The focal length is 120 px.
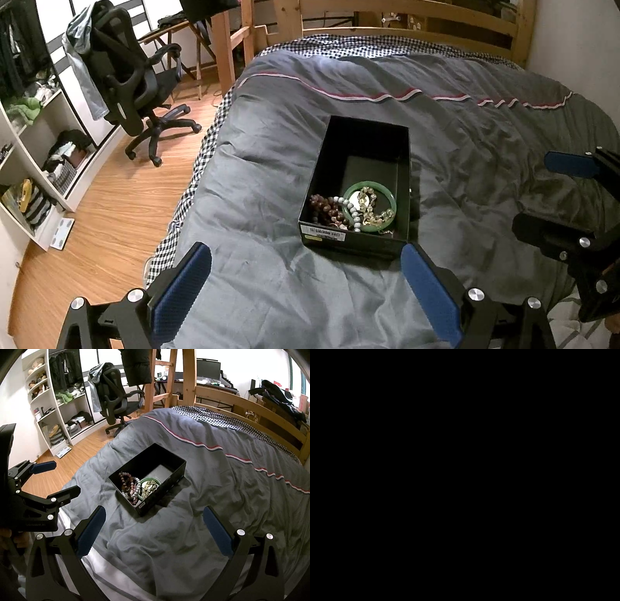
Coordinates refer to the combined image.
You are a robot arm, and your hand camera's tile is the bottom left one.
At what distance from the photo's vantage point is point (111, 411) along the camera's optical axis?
1.27 meters

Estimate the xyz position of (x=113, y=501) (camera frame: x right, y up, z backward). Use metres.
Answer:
(-0.113, -0.073, -0.307)

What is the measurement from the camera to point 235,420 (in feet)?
2.11

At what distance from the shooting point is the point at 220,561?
0.592 ft

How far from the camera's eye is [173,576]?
0.17m

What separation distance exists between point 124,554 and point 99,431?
208.7 centimetres

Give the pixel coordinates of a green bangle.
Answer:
(150,487)

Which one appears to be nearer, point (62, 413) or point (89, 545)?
point (89, 545)

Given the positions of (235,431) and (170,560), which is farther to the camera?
(235,431)

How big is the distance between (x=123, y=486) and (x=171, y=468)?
0.513 ft

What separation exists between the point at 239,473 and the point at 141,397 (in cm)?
163.0

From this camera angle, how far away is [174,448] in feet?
1.39

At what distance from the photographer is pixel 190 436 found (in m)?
0.47

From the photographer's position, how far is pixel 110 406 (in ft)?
3.98

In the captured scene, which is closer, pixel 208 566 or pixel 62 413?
pixel 208 566

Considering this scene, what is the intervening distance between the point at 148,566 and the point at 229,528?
0.20 meters

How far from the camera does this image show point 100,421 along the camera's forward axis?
193.7 centimetres

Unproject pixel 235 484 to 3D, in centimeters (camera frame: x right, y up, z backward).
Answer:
(23.9, -3.0, -29.6)
